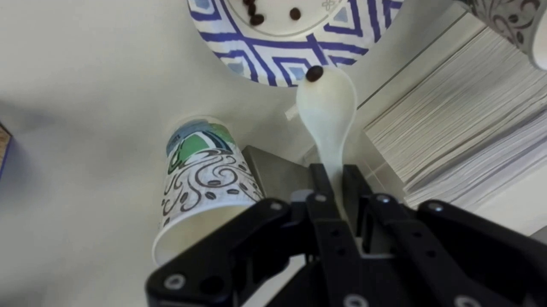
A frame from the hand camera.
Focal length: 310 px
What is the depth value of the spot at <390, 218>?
approx. 11.0 cm
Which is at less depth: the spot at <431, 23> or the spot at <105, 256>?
the spot at <431, 23>
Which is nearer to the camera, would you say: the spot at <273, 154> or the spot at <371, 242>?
the spot at <371, 242>
